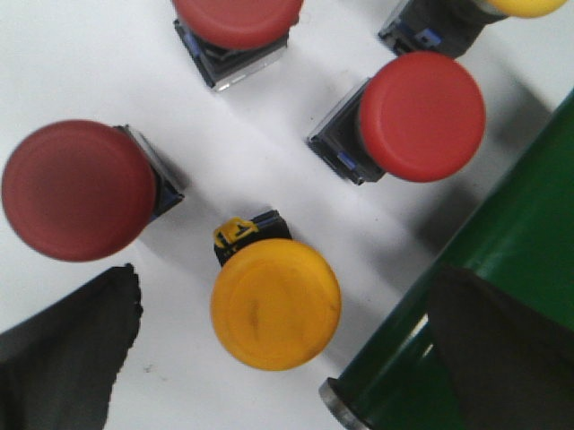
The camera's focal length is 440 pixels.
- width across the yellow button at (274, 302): 1.5 inches.
